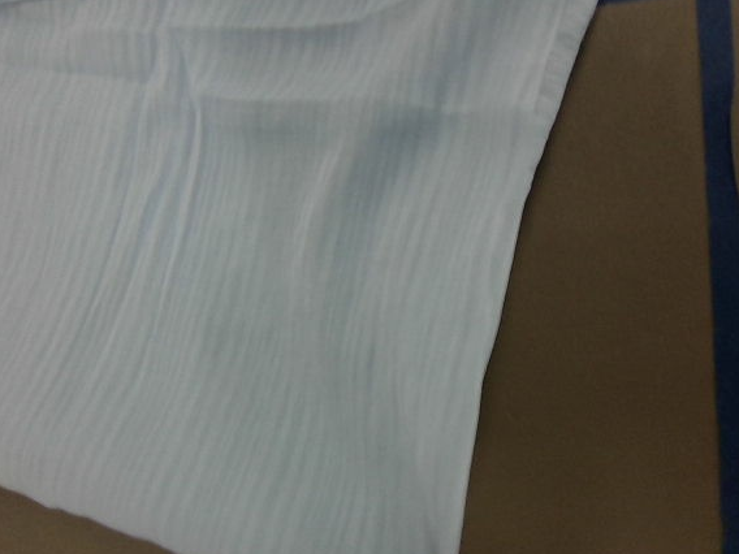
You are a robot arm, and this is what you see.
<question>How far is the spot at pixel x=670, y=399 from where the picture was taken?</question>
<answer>about 189 millimetres</answer>
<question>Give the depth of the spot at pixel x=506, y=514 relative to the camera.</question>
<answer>about 203 millimetres</answer>
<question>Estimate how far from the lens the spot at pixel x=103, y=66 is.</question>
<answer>about 229 millimetres</answer>
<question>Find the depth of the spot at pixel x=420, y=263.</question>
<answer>about 206 millimetres</answer>
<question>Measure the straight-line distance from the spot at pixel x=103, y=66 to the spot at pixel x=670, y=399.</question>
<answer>about 232 millimetres</answer>
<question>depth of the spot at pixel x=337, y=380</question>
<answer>about 214 millimetres</answer>
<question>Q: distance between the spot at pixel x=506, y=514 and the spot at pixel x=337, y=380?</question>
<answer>about 73 millimetres</answer>
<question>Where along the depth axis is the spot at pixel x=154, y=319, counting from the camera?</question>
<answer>about 230 millimetres</answer>
